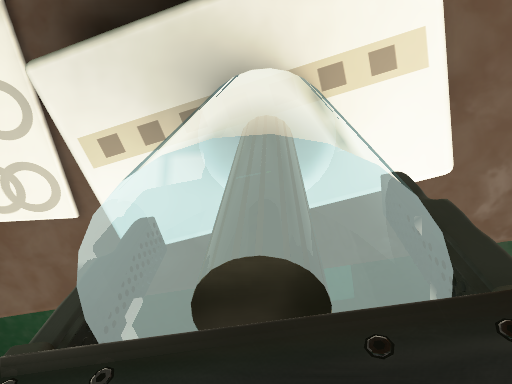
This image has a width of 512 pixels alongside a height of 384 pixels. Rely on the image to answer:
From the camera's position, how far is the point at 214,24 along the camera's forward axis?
224mm

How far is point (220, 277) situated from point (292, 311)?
2.3 centimetres

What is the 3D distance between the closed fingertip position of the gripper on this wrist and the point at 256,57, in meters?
0.132

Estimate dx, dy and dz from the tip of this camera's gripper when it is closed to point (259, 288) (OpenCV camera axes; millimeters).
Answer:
(-4, 16, -64)

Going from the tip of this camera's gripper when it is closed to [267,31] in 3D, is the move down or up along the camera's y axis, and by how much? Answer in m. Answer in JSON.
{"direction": "up", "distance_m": 0.121}

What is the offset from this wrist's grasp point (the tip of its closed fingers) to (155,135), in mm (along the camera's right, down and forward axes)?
(-85, -55, 106)

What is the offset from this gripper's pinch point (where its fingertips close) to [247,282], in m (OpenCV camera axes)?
(-0.007, 0.014, -0.064)

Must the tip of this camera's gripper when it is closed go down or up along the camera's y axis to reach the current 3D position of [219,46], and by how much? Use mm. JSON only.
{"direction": "up", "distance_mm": 113}

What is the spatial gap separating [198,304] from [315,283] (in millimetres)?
33

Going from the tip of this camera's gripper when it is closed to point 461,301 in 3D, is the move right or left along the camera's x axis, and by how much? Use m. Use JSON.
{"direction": "right", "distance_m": 0.032}

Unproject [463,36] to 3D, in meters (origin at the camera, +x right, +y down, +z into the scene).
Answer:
(0.188, -0.141, 0.296)

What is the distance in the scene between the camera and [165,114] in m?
0.251

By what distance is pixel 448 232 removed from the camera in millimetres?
95

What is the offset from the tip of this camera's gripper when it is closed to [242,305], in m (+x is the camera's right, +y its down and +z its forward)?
(-0.009, 0.021, -0.061)

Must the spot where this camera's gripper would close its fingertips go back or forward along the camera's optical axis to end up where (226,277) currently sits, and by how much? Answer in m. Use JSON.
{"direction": "back", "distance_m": 0.065}

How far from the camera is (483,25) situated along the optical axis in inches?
11.48

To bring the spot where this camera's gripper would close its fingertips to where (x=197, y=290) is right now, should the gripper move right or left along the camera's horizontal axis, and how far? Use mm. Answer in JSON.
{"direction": "left", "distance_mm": 21}

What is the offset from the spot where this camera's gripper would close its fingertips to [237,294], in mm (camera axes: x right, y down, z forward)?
(-10, 18, -62)

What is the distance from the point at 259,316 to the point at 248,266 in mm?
18

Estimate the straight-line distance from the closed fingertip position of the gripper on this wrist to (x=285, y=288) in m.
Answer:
0.066
